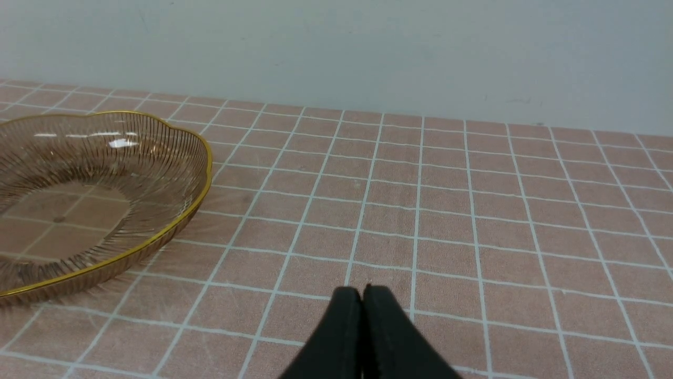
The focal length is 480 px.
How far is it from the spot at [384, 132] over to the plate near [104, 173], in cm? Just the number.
26.9
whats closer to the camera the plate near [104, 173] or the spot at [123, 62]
plate near [104, 173]
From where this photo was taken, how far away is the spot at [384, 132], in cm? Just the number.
50.5
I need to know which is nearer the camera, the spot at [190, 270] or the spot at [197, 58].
spot at [190, 270]
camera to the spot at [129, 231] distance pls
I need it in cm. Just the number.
35.1
